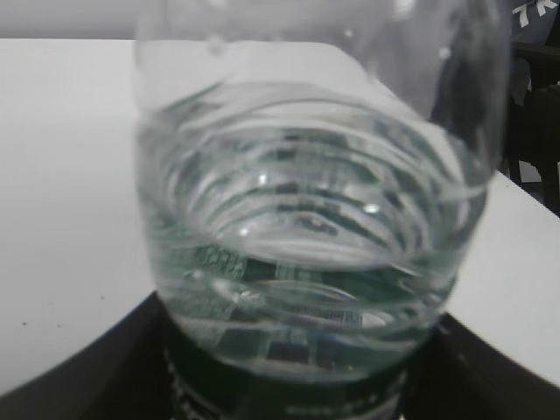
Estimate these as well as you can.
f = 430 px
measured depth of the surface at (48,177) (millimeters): 238
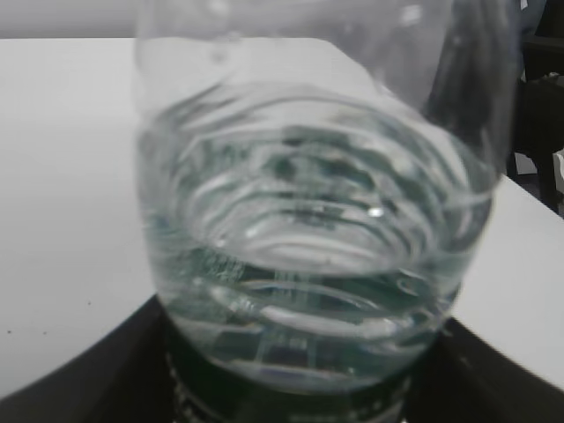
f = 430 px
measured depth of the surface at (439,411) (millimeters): 85
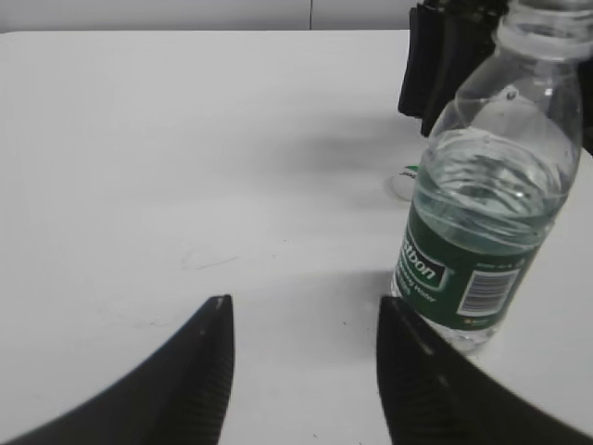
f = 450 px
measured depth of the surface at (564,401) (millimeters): 222
